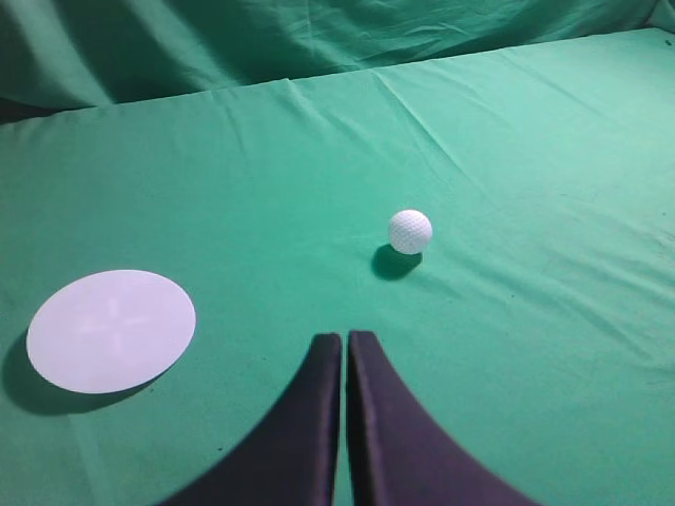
Q: Jaw opening for the plate seen at (110, 328)? A rough figure will do. Tell me briefly.
A: Approximately 120 millimetres.
Q: Depth check: which is nearer the camera, the ball seen at (411, 231) or the bench seen at (527, 158)? Tell me briefly.
A: The ball is closest.
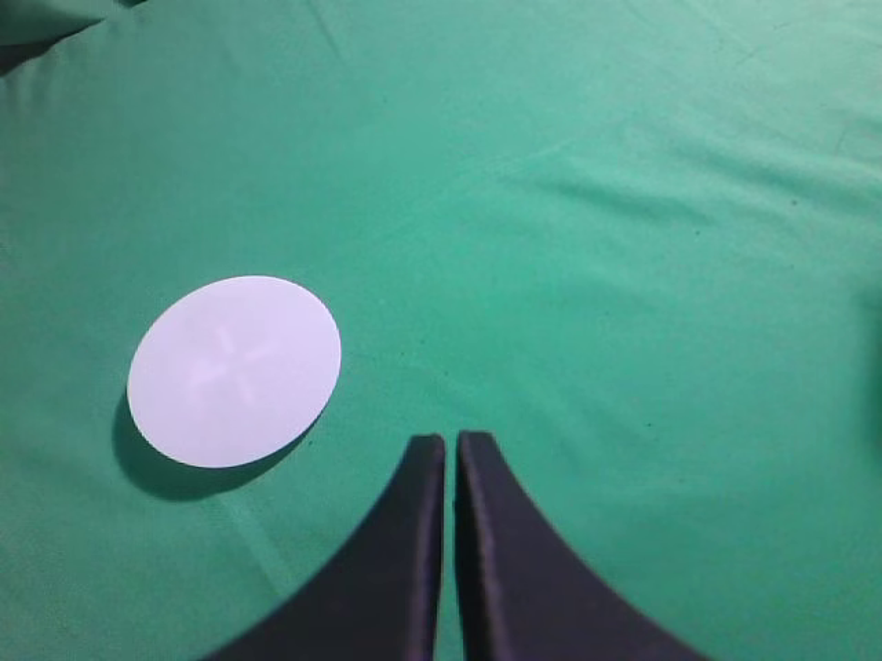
Q: Jaw opening for the flat white round plate seen at (236, 369)? A rough figure will do. Tell me briefly.
A: Approximately 118 millimetres.
